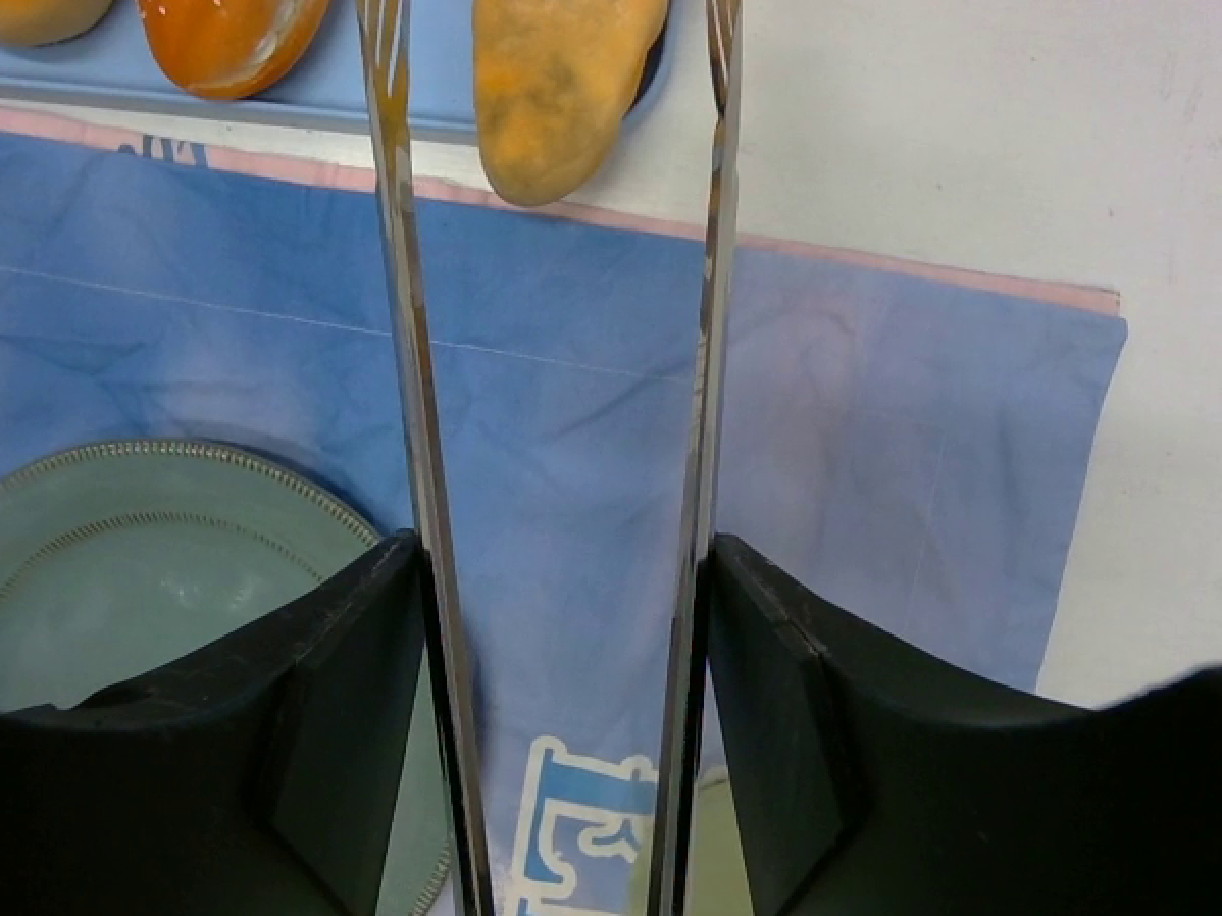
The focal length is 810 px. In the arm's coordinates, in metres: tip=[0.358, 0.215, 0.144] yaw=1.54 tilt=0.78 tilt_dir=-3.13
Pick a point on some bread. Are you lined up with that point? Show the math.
Bread: pixel (231, 15)
Going straight down, the gripper lands at: (584, 466)
Error right in the image ~ -0.104 m
Error up in the image ~ 0.141 m
Image right, in the arm's axes = (cos(yaw), sin(yaw)) = (cos(1.54), sin(1.54)) = (0.031, 1.000)
Image up, in the arm's axes = (-sin(yaw), cos(yaw)) = (-1.000, 0.031)
Move = error right * image right + error up * image up = -0.104 * (0.031, 1.000) + 0.141 * (-1.000, 0.031) = (-0.144, -0.100) m
New position = tip + move = (0.358, 0.215) + (-0.144, -0.100) = (0.214, 0.115) m
Length of the move = sqrt((-0.144)**2 + (-0.100)**2) = 0.175 m
Lined up (within 0.02 m)? 0.175 >= 0.02, so no
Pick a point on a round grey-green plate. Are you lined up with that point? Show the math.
Round grey-green plate: pixel (117, 555)
Going straight down, the gripper lands at: (584, 466)
Error right in the image ~ -0.169 m
Error up in the image ~ -0.032 m
Image right, in the arm's axes = (cos(yaw), sin(yaw)) = (cos(1.54), sin(1.54)) = (0.031, 1.000)
Image up, in the arm's axes = (-sin(yaw), cos(yaw)) = (-1.000, 0.031)
Move = error right * image right + error up * image up = -0.169 * (0.031, 1.000) + (-0.032) * (-1.000, 0.031) = (0.027, -0.170) m
New position = tip + move = (0.358, 0.215) + (0.027, -0.170) = (0.385, 0.045) m
Length of the move = sqrt(0.027**2 + (-0.170)**2) = 0.172 m
Lined up (within 0.02 m)? 0.172 >= 0.02, so no
